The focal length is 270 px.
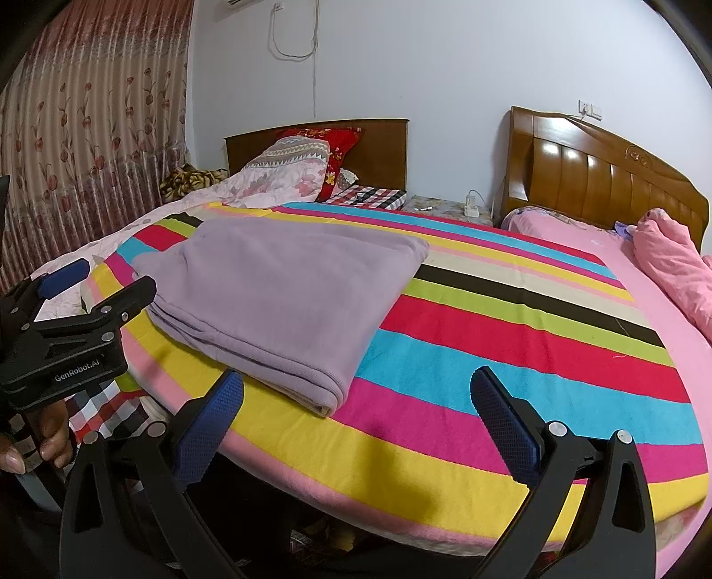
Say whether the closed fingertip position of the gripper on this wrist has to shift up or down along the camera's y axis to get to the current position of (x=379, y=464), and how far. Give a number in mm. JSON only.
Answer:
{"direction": "down", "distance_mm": 68}

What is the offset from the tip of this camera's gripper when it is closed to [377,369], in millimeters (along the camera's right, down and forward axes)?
(14, 23, 89)

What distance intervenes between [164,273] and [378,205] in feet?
4.012

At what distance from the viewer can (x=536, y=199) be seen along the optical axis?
1.209 meters

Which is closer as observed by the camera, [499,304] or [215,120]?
[499,304]

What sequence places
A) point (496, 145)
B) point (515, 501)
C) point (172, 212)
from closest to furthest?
point (515, 501) < point (172, 212) < point (496, 145)

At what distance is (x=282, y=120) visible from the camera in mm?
1666

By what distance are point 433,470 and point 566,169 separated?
1631 millimetres

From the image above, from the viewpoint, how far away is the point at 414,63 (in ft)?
3.887

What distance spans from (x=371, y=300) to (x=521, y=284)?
239 mm

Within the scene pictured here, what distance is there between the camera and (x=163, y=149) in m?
1.651

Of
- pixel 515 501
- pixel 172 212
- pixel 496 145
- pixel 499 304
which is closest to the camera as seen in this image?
pixel 515 501

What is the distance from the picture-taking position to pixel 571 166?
1042mm

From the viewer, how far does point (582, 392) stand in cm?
17.6

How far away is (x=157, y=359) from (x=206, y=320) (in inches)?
3.27

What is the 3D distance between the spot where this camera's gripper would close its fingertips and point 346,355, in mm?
58

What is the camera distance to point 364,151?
5.189 ft

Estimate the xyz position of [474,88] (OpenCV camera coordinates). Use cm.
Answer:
(67.4, -119.9, 115.5)

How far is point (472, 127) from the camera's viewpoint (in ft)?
4.252

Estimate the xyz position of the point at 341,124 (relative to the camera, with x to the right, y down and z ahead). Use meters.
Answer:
(-0.110, -1.107, 1.530)

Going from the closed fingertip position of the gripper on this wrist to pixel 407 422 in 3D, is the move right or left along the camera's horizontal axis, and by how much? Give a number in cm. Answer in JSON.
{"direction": "right", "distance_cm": 3.3}

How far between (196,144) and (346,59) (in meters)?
1.622

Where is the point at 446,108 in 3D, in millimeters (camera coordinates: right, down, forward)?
(517, -1103, 1290)

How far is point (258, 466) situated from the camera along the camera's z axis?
146 mm

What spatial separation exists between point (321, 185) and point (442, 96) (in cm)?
92.0

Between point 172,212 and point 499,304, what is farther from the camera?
point 172,212

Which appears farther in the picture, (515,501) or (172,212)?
(172,212)
